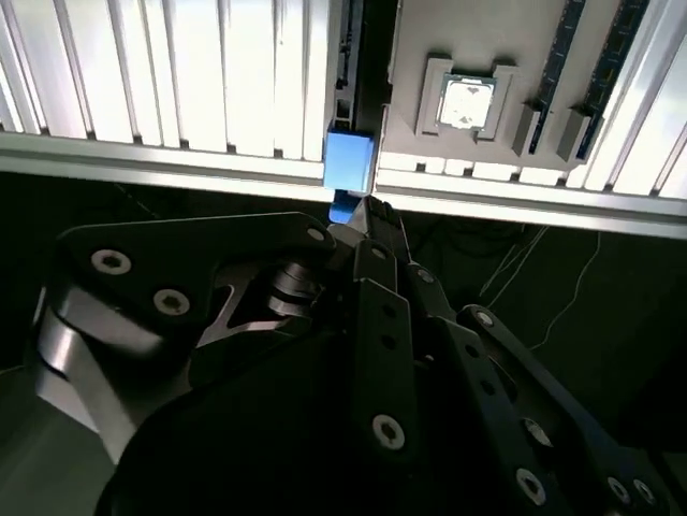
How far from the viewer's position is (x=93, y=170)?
1.213 feet

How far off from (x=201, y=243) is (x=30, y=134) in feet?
1.212

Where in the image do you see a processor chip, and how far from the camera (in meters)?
(469, 104), 0.309 meters

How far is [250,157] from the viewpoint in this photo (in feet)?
1.184

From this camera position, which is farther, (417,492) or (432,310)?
(432,310)

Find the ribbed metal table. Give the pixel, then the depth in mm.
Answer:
(161,75), 328 mm

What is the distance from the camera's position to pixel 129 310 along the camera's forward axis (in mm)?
67

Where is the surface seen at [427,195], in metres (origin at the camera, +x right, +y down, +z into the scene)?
(0.075, -0.053, 0.372)

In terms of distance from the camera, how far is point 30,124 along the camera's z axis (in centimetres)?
35.3

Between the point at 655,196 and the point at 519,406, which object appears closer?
the point at 519,406

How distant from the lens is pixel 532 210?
1.218 feet

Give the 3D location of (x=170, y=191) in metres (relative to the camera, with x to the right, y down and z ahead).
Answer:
(-0.529, -0.196, 1.302)

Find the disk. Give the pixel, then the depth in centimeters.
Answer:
(349,163), 19.2 centimeters

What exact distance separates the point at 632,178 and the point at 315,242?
0.351 m

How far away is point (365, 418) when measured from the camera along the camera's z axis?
0.215 feet

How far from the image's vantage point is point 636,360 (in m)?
1.633

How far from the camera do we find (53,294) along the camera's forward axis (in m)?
0.071

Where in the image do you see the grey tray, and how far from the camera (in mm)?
(413,32), 295 mm

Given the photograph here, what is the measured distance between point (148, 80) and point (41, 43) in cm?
8.1

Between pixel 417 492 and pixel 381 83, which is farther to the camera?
pixel 381 83

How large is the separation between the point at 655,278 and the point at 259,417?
67.95 inches
